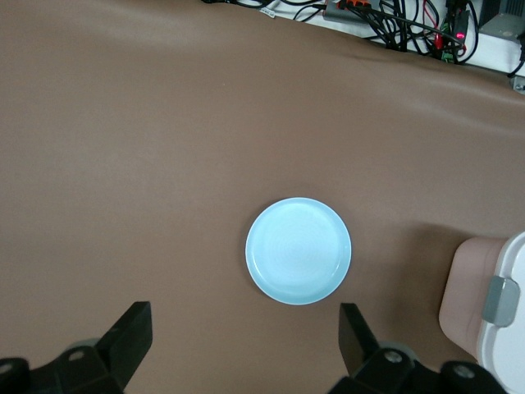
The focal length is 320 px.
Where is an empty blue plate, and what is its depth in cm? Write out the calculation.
Pixel: (299, 250)
Edges: (298, 197), (298, 304)
Span in pixels = 304 - 197 = 107 px
Actual span ≈ 18.6 cm
Distance from the camera = focal length · actual span / span in pixels = 320 · 18.6 / 107 = 55.6 cm
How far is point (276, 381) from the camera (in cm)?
55.9
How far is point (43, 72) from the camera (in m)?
0.55
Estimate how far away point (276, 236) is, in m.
0.56
